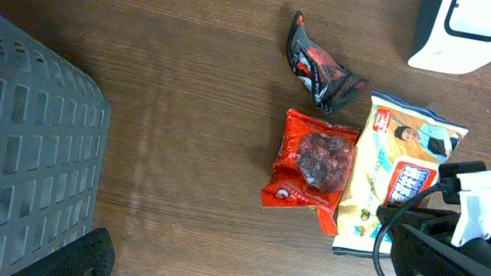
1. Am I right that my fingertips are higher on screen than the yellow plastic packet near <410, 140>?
Nope.
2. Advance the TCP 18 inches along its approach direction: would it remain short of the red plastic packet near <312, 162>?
Nope
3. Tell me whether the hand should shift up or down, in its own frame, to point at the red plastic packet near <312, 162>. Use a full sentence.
For pointing at the red plastic packet near <312, 162>, the required vertical shift in the gripper's frame is down.
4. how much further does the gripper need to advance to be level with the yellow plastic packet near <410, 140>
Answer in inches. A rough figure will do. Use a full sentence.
The forward offset of the yellow plastic packet near <410, 140> from the gripper's fingertips along the gripper's pointing direction is 9 inches.
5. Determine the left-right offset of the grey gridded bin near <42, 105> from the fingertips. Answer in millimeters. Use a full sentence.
The lateral offset of the grey gridded bin near <42, 105> from the gripper fingertips is 167 millimeters to the left.
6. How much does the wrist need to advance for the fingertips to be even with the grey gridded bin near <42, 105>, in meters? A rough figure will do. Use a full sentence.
Counting only the direction the gripper points, the grey gridded bin near <42, 105> is ahead of the jaw tips by 0.14 meters.
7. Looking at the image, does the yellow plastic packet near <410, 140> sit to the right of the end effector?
Yep
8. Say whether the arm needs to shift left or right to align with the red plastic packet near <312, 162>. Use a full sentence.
Measured against the claw, the red plastic packet near <312, 162> lies right.
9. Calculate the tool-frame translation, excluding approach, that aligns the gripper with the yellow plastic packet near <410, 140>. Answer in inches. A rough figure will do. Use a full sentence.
To center the yellow plastic packet near <410, 140> on the tool axis, the gripper moves 7 inches to the right and 3 inches down.
